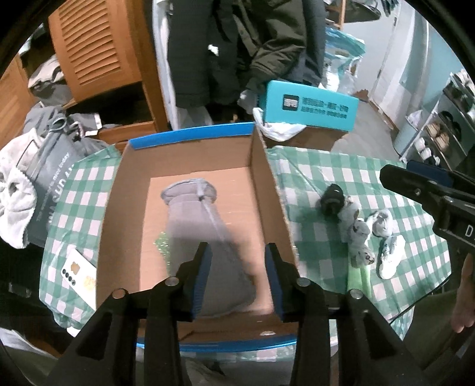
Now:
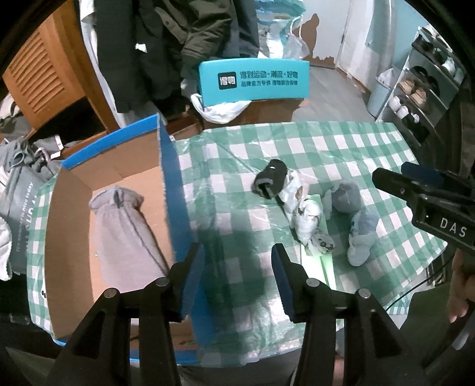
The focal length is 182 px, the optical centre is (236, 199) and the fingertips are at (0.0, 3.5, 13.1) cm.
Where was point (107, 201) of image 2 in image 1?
[190, 191]
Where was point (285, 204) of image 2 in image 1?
[342, 222]
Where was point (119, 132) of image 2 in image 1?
[208, 128]
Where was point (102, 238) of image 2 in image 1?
[179, 227]
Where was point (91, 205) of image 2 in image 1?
[166, 192]
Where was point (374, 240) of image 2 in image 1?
[399, 260]
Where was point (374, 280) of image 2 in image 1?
[395, 293]
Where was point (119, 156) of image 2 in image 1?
[199, 150]
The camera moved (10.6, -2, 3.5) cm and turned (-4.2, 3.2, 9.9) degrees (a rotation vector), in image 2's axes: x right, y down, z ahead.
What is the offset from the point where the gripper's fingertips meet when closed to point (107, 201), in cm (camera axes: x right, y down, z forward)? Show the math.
In image 1: (190, 191)
Lens distortion: too large to triangulate
Depth ≈ 22.2 cm
Right of the camera ≈ -19.2 cm
Down from the camera ≈ 0.2 cm
From the fingertips = (right, down, depth) - fingertips = (-19.2, 0.2, 22.2) - (0.0, 3.5, 13.1) = (-19.2, -3.3, 9.1) cm
If I closed now, would that point be between the fingertips? no
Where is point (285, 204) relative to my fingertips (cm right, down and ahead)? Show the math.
In image 1: (342, 222)
Lens distortion: too large to triangulate
Depth ≈ 26.2 cm
Right of the camera = (x - centre x) · depth / focal length = (285 - 236) · 26.2 / 182 = 7.1 cm
Down from the camera = (y - centre y) · depth / focal length = (204 - 199) · 26.2 / 182 = 0.7 cm
From the fingertips = (right, down, depth) - fingertips = (7.1, 0.7, 26.2) - (0.0, 3.5, 13.1) = (7.1, -2.8, 13.1) cm
If I closed now, would that point be between the fingertips? no
